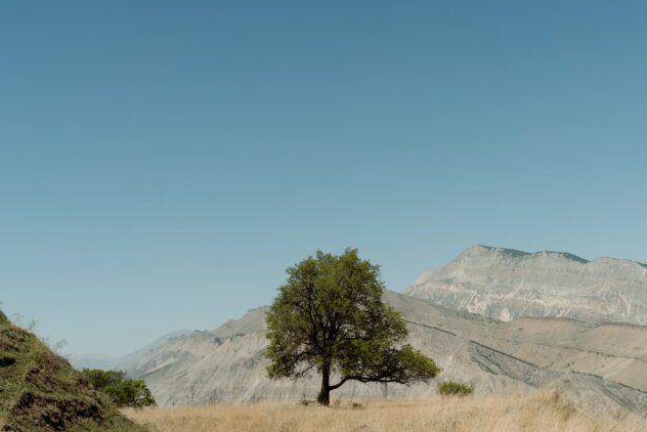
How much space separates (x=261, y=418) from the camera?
75.6ft

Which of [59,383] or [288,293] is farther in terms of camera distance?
[288,293]

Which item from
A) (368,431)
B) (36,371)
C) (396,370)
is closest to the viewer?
(368,431)

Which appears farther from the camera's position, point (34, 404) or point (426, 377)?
point (426, 377)

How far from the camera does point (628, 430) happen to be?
12.3m

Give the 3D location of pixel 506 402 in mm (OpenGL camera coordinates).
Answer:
(6240, -6414, -17629)

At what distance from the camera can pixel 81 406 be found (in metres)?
17.4

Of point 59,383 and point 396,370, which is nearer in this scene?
point 59,383

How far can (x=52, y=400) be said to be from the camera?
1631 cm

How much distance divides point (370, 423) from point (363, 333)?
78.1ft

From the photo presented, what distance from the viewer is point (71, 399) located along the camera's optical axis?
674 inches

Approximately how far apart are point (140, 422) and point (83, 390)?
3677 mm

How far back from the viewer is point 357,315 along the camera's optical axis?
38.9m

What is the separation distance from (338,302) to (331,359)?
172 inches

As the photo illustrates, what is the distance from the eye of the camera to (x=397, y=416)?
62.0ft

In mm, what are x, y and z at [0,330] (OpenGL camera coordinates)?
(-11346, -4055, -18431)

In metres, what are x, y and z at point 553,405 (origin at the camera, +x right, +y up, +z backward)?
(7.43, -6.17, -16.67)

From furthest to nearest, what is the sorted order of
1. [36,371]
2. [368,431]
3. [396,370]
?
[396,370], [36,371], [368,431]

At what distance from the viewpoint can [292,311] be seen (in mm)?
40651

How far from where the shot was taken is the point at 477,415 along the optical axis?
1507 cm

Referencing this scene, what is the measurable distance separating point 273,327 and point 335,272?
258 inches

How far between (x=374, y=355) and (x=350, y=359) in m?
1.90

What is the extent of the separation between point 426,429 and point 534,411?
4.40m
